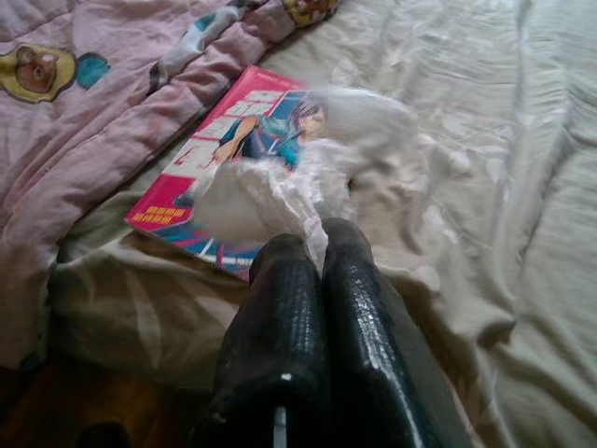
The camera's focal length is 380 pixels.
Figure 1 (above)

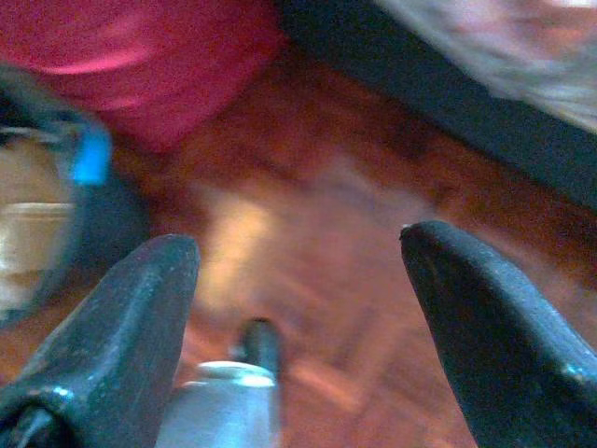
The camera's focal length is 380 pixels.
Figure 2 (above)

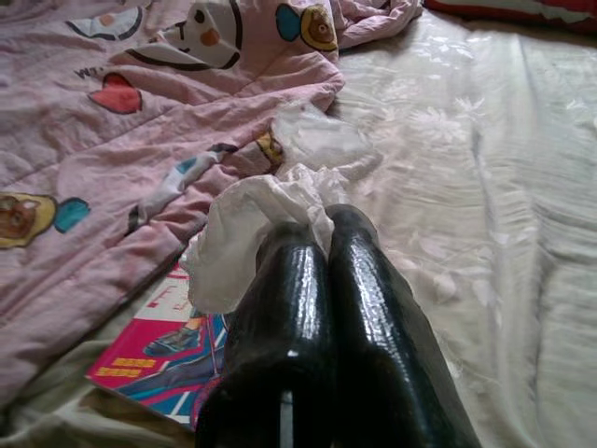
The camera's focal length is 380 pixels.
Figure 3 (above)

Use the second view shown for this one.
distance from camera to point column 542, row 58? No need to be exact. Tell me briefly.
36cm from the camera.

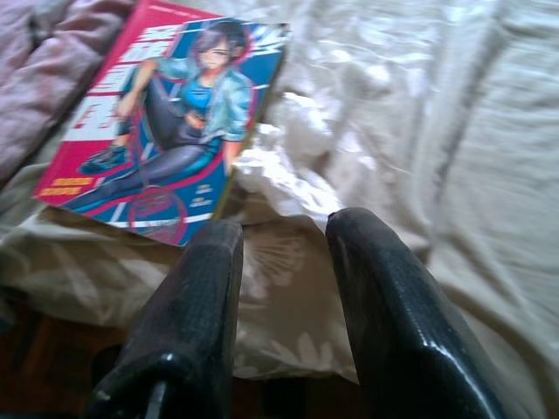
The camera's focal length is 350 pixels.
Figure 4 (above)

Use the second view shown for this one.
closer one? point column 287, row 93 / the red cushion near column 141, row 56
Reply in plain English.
The red cushion near column 141, row 56, by the look of it.

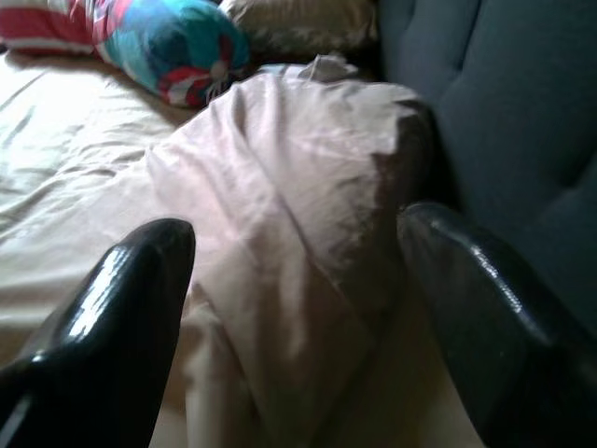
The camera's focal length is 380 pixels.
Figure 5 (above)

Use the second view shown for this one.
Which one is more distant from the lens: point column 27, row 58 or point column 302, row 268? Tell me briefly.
Looks like point column 302, row 268.

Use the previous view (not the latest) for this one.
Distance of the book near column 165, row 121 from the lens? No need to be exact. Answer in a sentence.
I'd estimate 29cm.

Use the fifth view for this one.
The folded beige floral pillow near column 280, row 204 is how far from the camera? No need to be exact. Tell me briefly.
33cm, roughly.

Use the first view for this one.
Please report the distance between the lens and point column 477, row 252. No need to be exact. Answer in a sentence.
That's 30cm.

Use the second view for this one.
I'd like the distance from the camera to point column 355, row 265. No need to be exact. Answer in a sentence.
The depth is 65cm.

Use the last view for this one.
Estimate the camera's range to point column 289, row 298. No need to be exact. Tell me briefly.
27cm from the camera.

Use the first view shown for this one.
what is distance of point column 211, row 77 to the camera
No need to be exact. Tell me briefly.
Roughly 37cm from the viewpoint.

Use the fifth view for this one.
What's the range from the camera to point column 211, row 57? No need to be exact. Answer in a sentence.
It's roughly 73cm from the lens.

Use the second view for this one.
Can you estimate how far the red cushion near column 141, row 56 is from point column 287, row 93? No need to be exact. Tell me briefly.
Around 36cm.

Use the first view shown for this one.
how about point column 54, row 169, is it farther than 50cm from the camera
no

